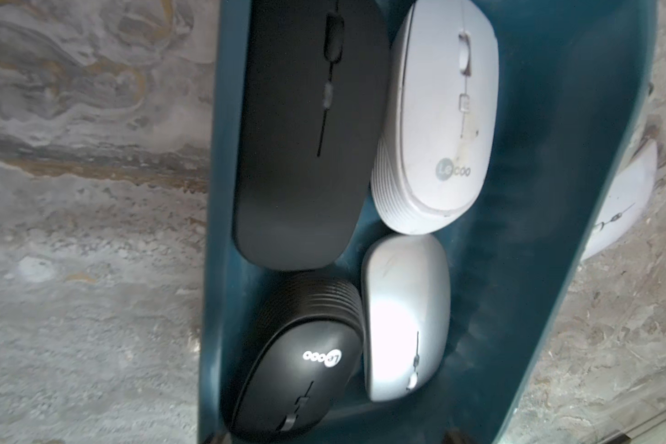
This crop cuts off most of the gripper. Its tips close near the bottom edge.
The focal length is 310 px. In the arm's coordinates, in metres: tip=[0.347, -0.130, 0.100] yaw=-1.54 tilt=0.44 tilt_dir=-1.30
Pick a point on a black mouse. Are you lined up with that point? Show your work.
Black mouse: at (303, 351)
Where the gripper would land: (289, 346)
Error right in the picture ≈ 0.007 m
Error up in the picture ≈ -0.004 m
Picture right, in the arm's axes = (cos(yaw), sin(yaw)) = (cos(-1.54), sin(-1.54)) = (0.031, -1.000)
Picture up, in the arm's axes = (-sin(yaw), cos(yaw)) = (1.000, 0.031)
Move = error right * picture right + error up * picture up = 0.007 * (0.031, -1.000) + (-0.004) * (1.000, 0.031) = (-0.004, -0.007) m
Goal = tip + move = (0.347, -0.130) + (-0.004, -0.007) = (0.343, -0.137) m
Distance to move = sqrt((-0.004)^2 + (-0.007)^2) = 0.008 m
Lined up (within 0.02 m)? 0.008 < 0.02, so yes
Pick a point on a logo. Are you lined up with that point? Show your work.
Logo: at (330, 359)
Where the gripper would land: (289, 346)
Error right in the picture ≈ 0.020 m
Error up in the picture ≈ -0.013 m
Picture right, in the arm's axes = (cos(yaw), sin(yaw)) = (cos(-1.54), sin(-1.54)) = (0.031, -1.000)
Picture up, in the arm's axes = (-sin(yaw), cos(yaw)) = (1.000, 0.031)
Move = error right * picture right + error up * picture up = 0.020 * (0.031, -1.000) + (-0.013) * (1.000, 0.031) = (-0.012, -0.020) m
Goal = tip + move = (0.347, -0.130) + (-0.012, -0.020) = (0.335, -0.150) m
Distance to move = sqrt((-0.012)^2 + (-0.020)^2) = 0.023 m
Lined up (within 0.02 m)? 0.023 >= 0.02, so no
